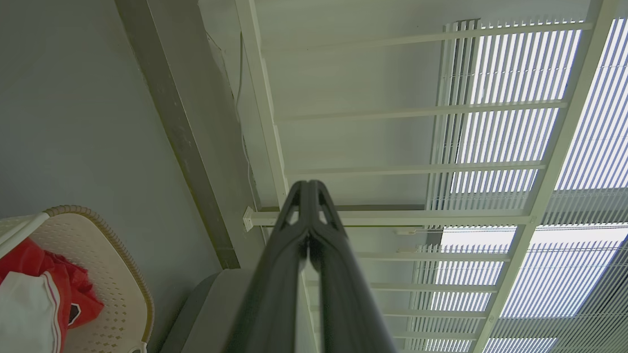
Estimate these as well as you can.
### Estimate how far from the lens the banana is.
no banana in this image

